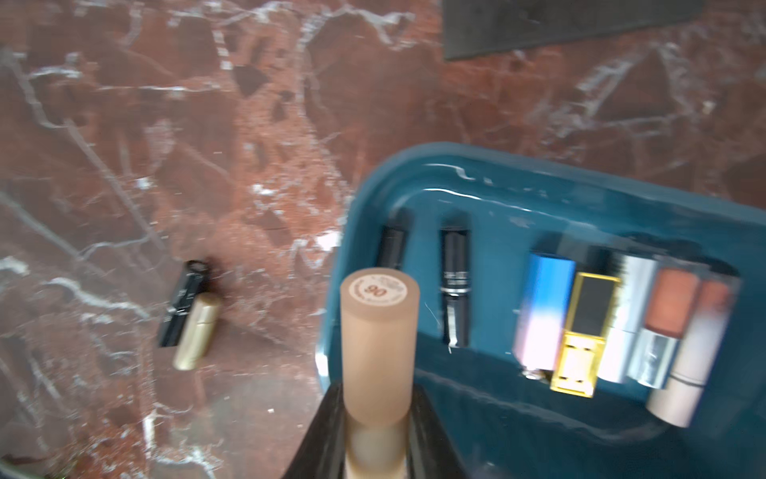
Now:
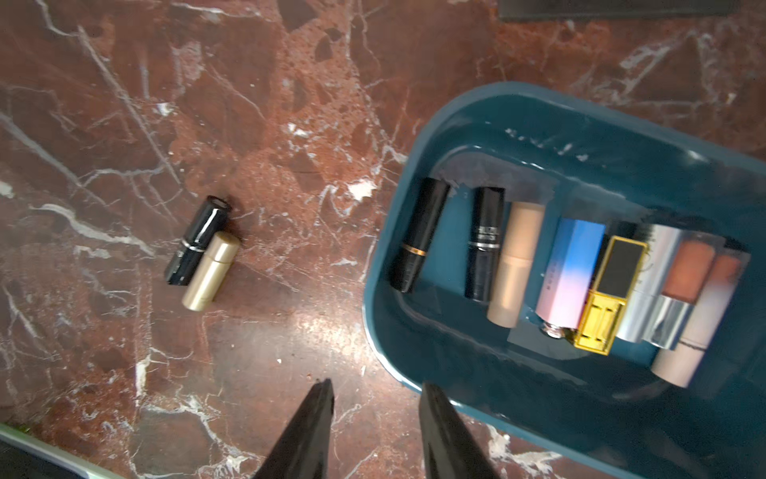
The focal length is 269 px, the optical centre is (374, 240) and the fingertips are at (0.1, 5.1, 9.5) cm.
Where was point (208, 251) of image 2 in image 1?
[191, 314]
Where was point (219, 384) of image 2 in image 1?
[218, 435]
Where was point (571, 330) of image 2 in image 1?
[548, 372]
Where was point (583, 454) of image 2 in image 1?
out of view
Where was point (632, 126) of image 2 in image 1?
[574, 176]
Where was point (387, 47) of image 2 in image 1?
[339, 101]
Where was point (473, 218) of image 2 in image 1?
[441, 263]
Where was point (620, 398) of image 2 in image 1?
[613, 440]
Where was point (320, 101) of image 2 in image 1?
[281, 160]
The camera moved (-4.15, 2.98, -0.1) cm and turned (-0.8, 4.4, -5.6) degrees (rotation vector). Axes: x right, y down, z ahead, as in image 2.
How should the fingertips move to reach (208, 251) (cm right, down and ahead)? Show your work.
Same point in image 1: (191, 314)
Lens distortion: small
Corrected for the turn = (191, 314) rotated by (0.8, -4.4, 5.6) degrees = (153, 294)
Disparity in x = 153 - 208 = -55 px
Pixels from centre = 153 - 374 = -221 px
Depth = (focal length * move right - pixels from centre * move ahead) / disparity = (269 * (-4.15) - (-221) * (-0.1)) / (-55) = (-1116.35 - 22.1) / (-55) = -1138.45 / (-55) = 20.7 cm
Right of the camera = (x - centre x) * depth / focal length = (208 - 374) * 20.7 / 269 = -12.8 cm
Down from the camera = (y - centre y) * depth / focal length = (251 - 240) * 20.7 / 269 = 0.8 cm
From the fingertips = (right, down, depth) - fingertips = (-12.8, 0.8, 20.7) - (0.1, 5.1, 9.5) = (-12.9, -4.3, 11.2) cm
Between the fingers? no
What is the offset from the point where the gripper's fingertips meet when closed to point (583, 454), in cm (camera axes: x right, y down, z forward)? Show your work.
Same point in image 1: out of view, so can't triangulate
Depth ~ 15.3 cm
Right of the camera ~ 12.0 cm
Down from the camera ~ 11.4 cm
From the fingertips = (right, down, depth) - fingertips = (12.0, 11.4, 15.3) - (0.1, 5.1, 9.5) = (11.9, 6.3, 5.8) cm
Between the fingers? no
